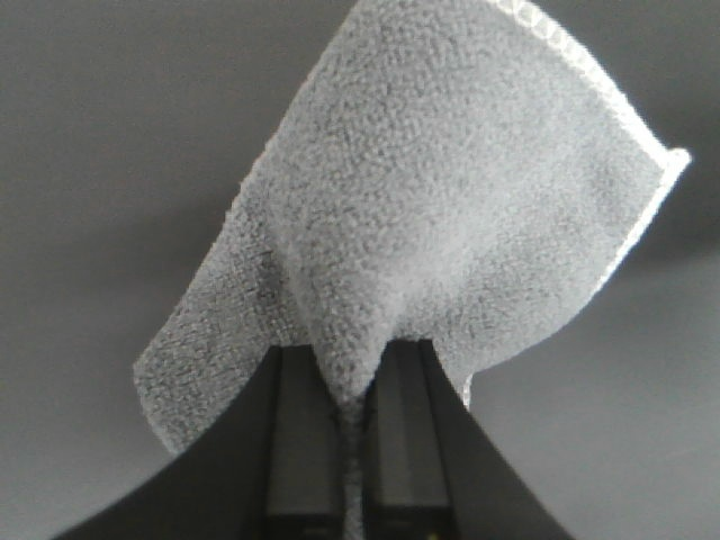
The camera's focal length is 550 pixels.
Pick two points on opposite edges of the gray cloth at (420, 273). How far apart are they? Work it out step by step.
True size ≈ 8.9 cm
Edges: (255, 164), (530, 345)
Size in pixels = √((530 − 255)² + (345 − 164)²) = 329 px
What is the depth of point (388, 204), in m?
0.11
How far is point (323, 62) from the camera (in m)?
0.12
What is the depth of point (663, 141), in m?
0.28
